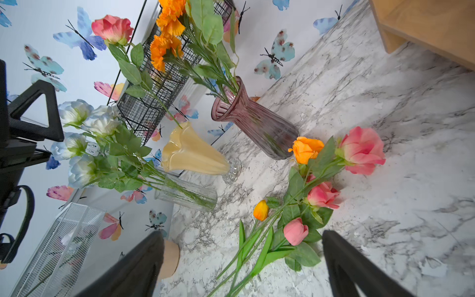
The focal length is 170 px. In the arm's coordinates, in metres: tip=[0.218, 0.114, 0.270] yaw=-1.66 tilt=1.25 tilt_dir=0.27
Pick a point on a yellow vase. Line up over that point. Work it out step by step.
Yellow vase: pixel (192, 154)
Spot straight below the gripper: (373, 265)
Offset right in the picture ≈ -0.275 m
Offset up in the picture ≈ 0.230 m
Picture right, in the arm's axes = (cos(yaw), sin(yaw)) = (cos(-1.66), sin(-1.66)) = (-0.089, -0.996)
Picture up, in the arm's axes = (-sin(yaw), cos(yaw)) = (0.996, -0.089)
Move = offset right · picture right + offset up · picture up = -0.275 · (-0.089, -0.996) + 0.230 · (0.996, -0.089) = (0.254, 0.253) m
New position = tip + move = (0.218, 0.114) + (0.254, 0.253) = (0.472, 0.367) m
Length of the move = √(0.254² + 0.253²) = 0.359 m
Lined up already (within 0.02 m)? 0.359 ≥ 0.02, so no
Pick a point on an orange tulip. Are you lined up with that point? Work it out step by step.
Orange tulip: pixel (261, 209)
Spot straight below the gripper: (373, 265)
Offset right in the picture ≈ -0.183 m
Offset up in the picture ≈ 0.110 m
Picture right, in the arm's axes = (cos(yaw), sin(yaw)) = (cos(-1.66), sin(-1.66)) = (-0.089, -0.996)
Picture up, in the arm's axes = (-sin(yaw), cos(yaw)) = (0.996, -0.089)
Move = offset right · picture right + offset up · picture up = -0.183 · (-0.089, -0.996) + 0.110 · (0.996, -0.089) = (0.126, 0.172) m
New position = tip + move = (0.218, 0.114) + (0.126, 0.172) = (0.344, 0.286) m
Length of the move = √(0.126² + 0.172²) = 0.213 m
Lined up (within 0.02 m)? 0.213 ≥ 0.02, so no
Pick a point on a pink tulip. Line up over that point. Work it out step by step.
Pink tulip: pixel (295, 231)
Spot straight below the gripper: (373, 265)
Offset right in the picture ≈ -0.094 m
Offset up in the picture ≈ 0.051 m
Picture right, in the arm's axes = (cos(yaw), sin(yaw)) = (cos(-1.66), sin(-1.66)) = (-0.089, -0.996)
Picture up, in the arm's axes = (-sin(yaw), cos(yaw)) = (0.996, -0.089)
Move = offset right · picture right + offset up · picture up = -0.094 · (-0.089, -0.996) + 0.051 · (0.996, -0.089) = (0.059, 0.089) m
New position = tip + move = (0.218, 0.114) + (0.059, 0.089) = (0.277, 0.203) m
Length of the move = √(0.059² + 0.089²) = 0.107 m
Lined up already (within 0.02 m)? 0.107 ≥ 0.02, so no
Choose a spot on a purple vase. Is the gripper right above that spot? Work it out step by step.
Purple vase: pixel (257, 128)
Spot straight below the gripper: (373, 265)
Offset right in the picture ≈ -0.098 m
Offset up in the picture ≈ 0.236 m
Picture right, in the arm's axes = (cos(yaw), sin(yaw)) = (cos(-1.66), sin(-1.66)) = (-0.089, -0.996)
Picture up, in the arm's axes = (-sin(yaw), cos(yaw)) = (0.996, -0.089)
Move = offset right · picture right + offset up · picture up = -0.098 · (-0.089, -0.996) + 0.236 · (0.996, -0.089) = (0.244, 0.077) m
New position = tip + move = (0.218, 0.114) + (0.244, 0.077) = (0.462, 0.191) m
Length of the move = √(0.244² + 0.077²) = 0.256 m
Lined up (within 0.02 m)? 0.256 ≥ 0.02, so no
